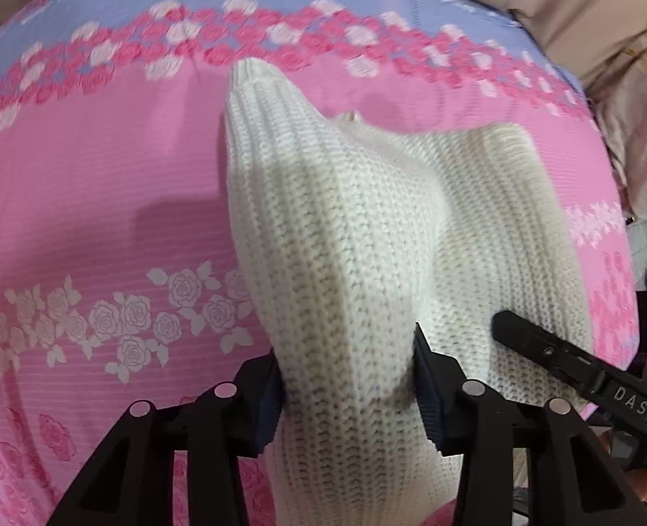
How much distance separates the camera from the pink bedspread seen at (103, 190)? 6.9 in
Given 2 in, is the point at (335, 334) nearer the camera than that? no
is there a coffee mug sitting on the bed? no, there isn't
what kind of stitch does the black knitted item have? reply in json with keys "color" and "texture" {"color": "white, not black", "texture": "chunky ribbed knit"}
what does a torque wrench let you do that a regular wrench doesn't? it lets you tighten a bolt to a specific, measured torque.
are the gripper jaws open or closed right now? open, around part of the knit
From where this photo was taken, how far away is the point at (375, 222)? 4.1 in
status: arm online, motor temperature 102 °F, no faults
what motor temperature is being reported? 102 °F
